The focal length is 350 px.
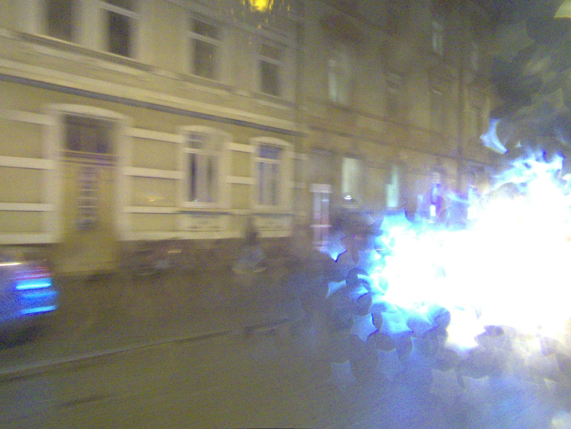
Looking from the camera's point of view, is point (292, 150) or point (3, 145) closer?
point (3, 145)

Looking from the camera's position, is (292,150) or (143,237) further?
(292,150)

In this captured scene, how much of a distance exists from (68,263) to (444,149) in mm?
16671

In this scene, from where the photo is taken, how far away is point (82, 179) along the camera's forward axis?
8476mm

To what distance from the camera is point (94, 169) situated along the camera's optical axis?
340 inches

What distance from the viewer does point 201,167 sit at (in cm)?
1034

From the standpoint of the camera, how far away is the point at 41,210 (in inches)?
302

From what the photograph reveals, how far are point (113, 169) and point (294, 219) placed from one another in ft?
19.1

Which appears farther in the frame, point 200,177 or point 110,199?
point 200,177

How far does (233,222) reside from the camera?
422 inches

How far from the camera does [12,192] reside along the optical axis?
7406 millimetres

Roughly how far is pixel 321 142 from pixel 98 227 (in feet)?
25.9

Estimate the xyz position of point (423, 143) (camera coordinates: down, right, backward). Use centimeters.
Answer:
(-321, 648, -1684)

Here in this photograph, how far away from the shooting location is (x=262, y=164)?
11.8m

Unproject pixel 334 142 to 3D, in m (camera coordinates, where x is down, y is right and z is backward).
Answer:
(-2.58, 1.85, -13.27)

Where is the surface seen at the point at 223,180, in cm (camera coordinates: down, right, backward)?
(-98, -187, -1050)

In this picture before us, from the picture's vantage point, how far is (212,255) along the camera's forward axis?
33.5ft

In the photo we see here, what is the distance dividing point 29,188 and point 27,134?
1148mm

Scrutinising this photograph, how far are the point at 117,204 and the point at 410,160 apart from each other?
12.7 metres

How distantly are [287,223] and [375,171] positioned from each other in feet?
16.6

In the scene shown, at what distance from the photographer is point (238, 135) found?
10836mm

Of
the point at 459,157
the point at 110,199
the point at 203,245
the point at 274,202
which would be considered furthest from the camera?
the point at 459,157

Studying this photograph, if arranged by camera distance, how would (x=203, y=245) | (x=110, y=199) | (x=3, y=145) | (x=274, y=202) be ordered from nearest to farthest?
(x=3, y=145) → (x=110, y=199) → (x=203, y=245) → (x=274, y=202)
